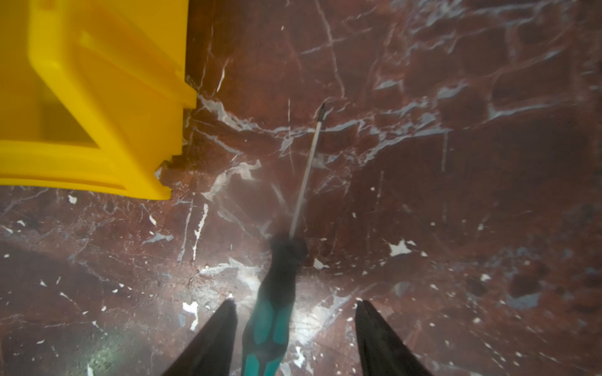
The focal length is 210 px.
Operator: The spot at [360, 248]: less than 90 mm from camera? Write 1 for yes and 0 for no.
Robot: 0
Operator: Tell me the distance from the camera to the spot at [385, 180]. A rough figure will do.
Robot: 129 mm.
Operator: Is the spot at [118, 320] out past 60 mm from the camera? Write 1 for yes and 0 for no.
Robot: 1
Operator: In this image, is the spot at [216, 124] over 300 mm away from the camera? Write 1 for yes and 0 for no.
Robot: 0
